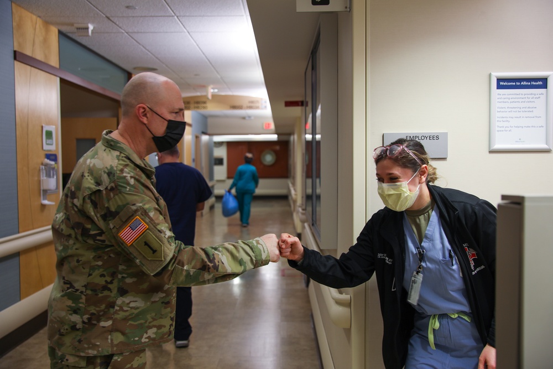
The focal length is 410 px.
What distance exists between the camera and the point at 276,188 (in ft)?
59.9

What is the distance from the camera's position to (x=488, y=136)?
190 cm

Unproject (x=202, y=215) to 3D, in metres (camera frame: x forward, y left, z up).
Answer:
(11.84, 2.12, -0.89)

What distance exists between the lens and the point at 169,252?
1446 mm

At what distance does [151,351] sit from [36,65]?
113 inches

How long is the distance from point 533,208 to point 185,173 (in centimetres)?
303

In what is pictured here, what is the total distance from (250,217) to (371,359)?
10.0 m

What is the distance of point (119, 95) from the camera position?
19.5 feet

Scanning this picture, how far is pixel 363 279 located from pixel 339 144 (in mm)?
867

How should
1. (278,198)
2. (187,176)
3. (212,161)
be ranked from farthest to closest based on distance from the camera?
(278,198) → (212,161) → (187,176)

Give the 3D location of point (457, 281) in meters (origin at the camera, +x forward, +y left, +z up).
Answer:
(1.52, -0.66, -0.36)

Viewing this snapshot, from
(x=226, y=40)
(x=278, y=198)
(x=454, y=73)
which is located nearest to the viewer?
(x=454, y=73)

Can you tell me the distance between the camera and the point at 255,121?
14.6 metres

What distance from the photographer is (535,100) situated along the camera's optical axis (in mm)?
1888

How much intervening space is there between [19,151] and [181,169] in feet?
4.98

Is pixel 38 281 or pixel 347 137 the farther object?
pixel 38 281

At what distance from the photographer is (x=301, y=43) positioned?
10.8 ft

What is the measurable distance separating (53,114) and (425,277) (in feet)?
13.4

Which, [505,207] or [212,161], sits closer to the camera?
[505,207]

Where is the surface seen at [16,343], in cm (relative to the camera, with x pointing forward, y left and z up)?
(360, 227, -139)

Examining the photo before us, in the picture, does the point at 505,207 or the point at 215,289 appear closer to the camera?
the point at 505,207

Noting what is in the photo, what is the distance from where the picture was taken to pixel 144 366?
167 centimetres

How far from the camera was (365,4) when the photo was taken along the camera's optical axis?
1.82 m
